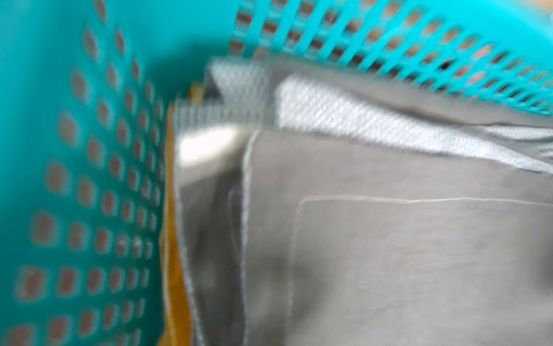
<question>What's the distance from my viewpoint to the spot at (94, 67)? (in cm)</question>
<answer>9.3 centimeters.</answer>
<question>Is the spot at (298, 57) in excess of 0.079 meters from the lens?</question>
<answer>Yes.</answer>
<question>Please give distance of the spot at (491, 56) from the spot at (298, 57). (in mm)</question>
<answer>90 millimeters.</answer>
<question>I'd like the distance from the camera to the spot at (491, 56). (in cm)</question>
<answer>13.8 centimeters.</answer>
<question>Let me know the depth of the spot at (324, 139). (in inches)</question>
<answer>4.8 inches.</answer>
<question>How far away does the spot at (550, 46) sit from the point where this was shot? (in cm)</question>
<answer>13.0 centimeters.</answer>
